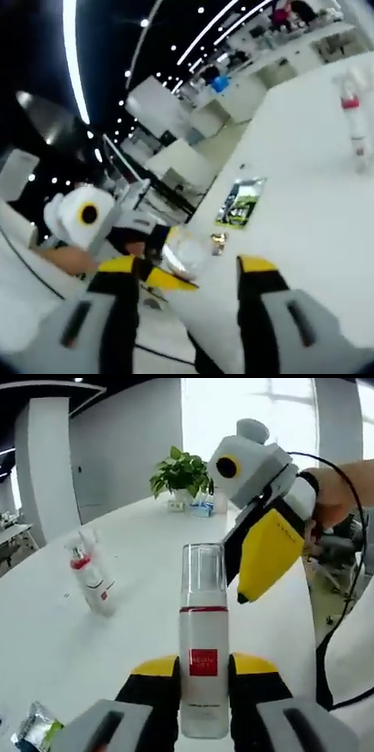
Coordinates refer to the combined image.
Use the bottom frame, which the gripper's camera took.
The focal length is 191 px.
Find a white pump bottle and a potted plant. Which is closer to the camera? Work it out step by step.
White pump bottle: pixel (203, 629), depth ≈ 9.8 cm
Potted plant: pixel (184, 477), depth ≈ 93.8 cm
Comparison: 9.8 < 93.8
Closer to the camera: white pump bottle
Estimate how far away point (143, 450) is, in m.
2.265
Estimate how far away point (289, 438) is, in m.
1.707
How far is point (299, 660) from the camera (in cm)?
26.2
